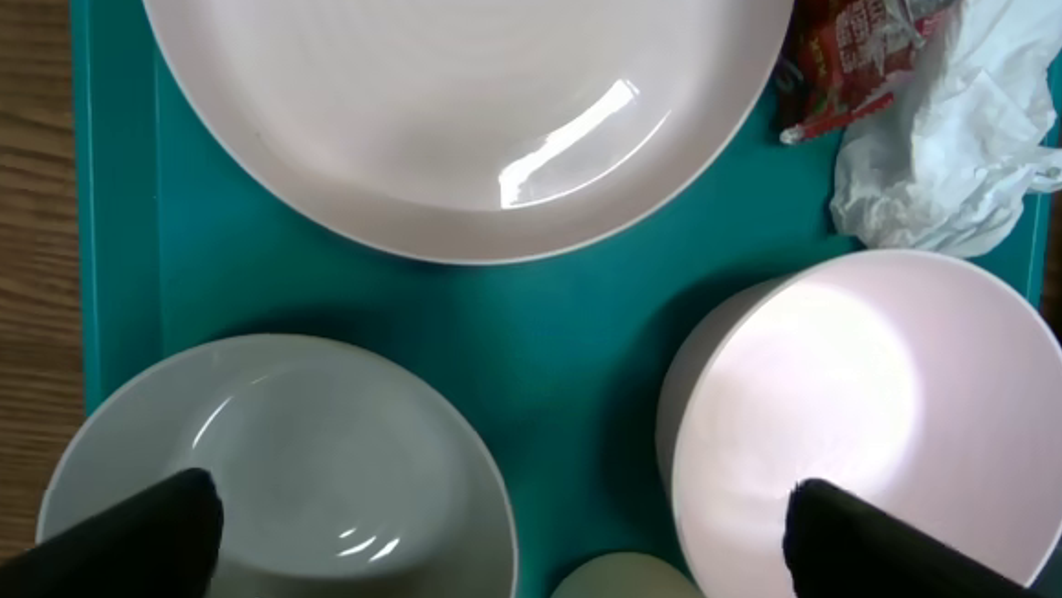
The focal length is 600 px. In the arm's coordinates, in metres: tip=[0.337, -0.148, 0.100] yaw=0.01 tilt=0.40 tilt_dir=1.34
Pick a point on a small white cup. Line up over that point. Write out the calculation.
Small white cup: pixel (624, 591)
Where the gripper would land: (472, 375)
Error right in the picture ~ 0.045 m
Error up in the picture ~ -0.061 m
Picture right, in the arm's axes = (cos(yaw), sin(yaw)) = (cos(0.01), sin(0.01)) = (1.000, 0.010)
Picture up, in the arm's axes = (-sin(yaw), cos(yaw)) = (-0.010, 1.000)
Move = error right * picture right + error up * picture up = 0.045 * (1.000, 0.010) + (-0.061) * (-0.010, 1.000) = (0.046, -0.061) m
Goal = tip + move = (0.337, -0.148) + (0.046, -0.061) = (0.383, -0.209) m
Length of the move = sqrt(0.046**2 + (-0.061)**2) = 0.076 m
Already lined up (within 0.02 m)? 0.076 >= 0.02, so no
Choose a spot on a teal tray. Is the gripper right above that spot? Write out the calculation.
Teal tray: pixel (116, 237)
Where the gripper would land: (472, 375)
Error right in the picture ~ -0.106 m
Error up in the picture ~ 0.044 m
Picture right, in the arm's axes = (cos(yaw), sin(yaw)) = (cos(0.01), sin(0.01)) = (1.000, 0.010)
Picture up, in the arm's axes = (-sin(yaw), cos(yaw)) = (-0.010, 1.000)
Move = error right * picture right + error up * picture up = -0.106 * (1.000, 0.010) + 0.044 * (-0.010, 1.000) = (-0.106, 0.043) m
Goal = tip + move = (0.337, -0.148) + (-0.106, 0.043) = (0.231, -0.105) m
Length of the move = sqrt((-0.106)**2 + 0.043**2) = 0.114 m
Lined up (within 0.02 m)? 0.114 >= 0.02, so no
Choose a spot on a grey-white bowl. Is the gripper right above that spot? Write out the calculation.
Grey-white bowl: pixel (285, 485)
Where the gripper would land: (472, 375)
Error right in the picture ~ -0.060 m
Error up in the picture ~ -0.034 m
Picture right, in the arm's axes = (cos(yaw), sin(yaw)) = (cos(0.01), sin(0.01)) = (1.000, 0.010)
Picture up, in the arm's axes = (-sin(yaw), cos(yaw)) = (-0.010, 1.000)
Move = error right * picture right + error up * picture up = -0.060 * (1.000, 0.010) + (-0.034) * (-0.010, 1.000) = (-0.060, -0.035) m
Goal = tip + move = (0.337, -0.148) + (-0.060, -0.035) = (0.277, -0.183) m
Length of the move = sqrt((-0.060)**2 + (-0.035)**2) = 0.069 m
Lined up (within 0.02 m)? 0.069 >= 0.02, so no
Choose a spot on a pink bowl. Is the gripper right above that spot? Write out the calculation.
Pink bowl: pixel (853, 419)
Where the gripper would land: (472, 375)
Error right in the picture ~ 0.133 m
Error up in the picture ~ -0.016 m
Picture right, in the arm's axes = (cos(yaw), sin(yaw)) = (cos(0.01), sin(0.01)) = (1.000, 0.010)
Picture up, in the arm's axes = (-sin(yaw), cos(yaw)) = (-0.010, 1.000)
Move = error right * picture right + error up * picture up = 0.133 * (1.000, 0.010) + (-0.016) * (-0.010, 1.000) = (0.133, -0.015) m
Goal = tip + move = (0.337, -0.148) + (0.133, -0.015) = (0.470, -0.163) m
Length of the move = sqrt(0.133**2 + (-0.015)**2) = 0.134 m
Lined up (within 0.02 m)? 0.134 >= 0.02, so no
